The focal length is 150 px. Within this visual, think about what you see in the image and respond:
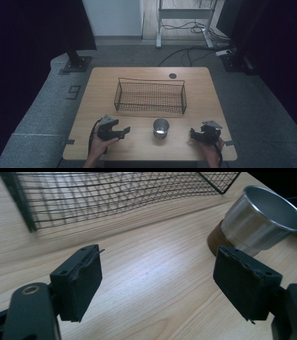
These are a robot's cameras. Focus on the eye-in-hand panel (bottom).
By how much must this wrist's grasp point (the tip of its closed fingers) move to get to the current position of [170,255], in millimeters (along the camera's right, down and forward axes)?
(20, -4, 95)

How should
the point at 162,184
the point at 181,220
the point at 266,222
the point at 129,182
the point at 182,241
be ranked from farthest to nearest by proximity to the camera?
1. the point at 162,184
2. the point at 129,182
3. the point at 181,220
4. the point at 182,241
5. the point at 266,222

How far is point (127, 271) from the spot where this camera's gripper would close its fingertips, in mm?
75

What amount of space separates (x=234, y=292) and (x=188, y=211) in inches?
8.43

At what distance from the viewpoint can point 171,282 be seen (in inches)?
7.22

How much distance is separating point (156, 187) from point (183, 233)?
0.367 ft

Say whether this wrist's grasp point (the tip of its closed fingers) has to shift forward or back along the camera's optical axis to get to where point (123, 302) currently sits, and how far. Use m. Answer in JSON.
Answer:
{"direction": "forward", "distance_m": 0.044}

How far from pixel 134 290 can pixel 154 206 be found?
0.499ft

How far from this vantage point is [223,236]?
20.7 cm

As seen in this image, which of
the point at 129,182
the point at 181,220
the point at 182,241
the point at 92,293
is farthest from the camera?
the point at 129,182

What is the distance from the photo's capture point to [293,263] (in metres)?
0.266

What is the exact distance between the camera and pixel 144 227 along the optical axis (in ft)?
0.728

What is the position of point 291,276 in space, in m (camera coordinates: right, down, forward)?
(0.232, 0.032, 0.246)

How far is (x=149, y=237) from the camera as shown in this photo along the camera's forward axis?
0.214 m

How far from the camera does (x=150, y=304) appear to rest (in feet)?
0.532

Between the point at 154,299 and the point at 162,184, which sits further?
the point at 162,184

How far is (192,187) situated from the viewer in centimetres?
32.5

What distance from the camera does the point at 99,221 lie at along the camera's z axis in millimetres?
207

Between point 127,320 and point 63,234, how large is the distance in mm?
125

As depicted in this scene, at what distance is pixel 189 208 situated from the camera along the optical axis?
279 mm

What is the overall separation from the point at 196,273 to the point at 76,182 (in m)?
0.227

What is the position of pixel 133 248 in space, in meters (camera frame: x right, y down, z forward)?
(-0.020, -0.010, 0.197)

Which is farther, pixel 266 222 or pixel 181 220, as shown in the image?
pixel 181 220

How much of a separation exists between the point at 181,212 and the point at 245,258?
0.654 feet

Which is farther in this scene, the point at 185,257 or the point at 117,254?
the point at 185,257

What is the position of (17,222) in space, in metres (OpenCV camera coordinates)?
(-0.152, -0.039, 0.175)

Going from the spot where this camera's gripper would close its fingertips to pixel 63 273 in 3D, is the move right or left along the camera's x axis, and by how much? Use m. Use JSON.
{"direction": "left", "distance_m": 0.049}
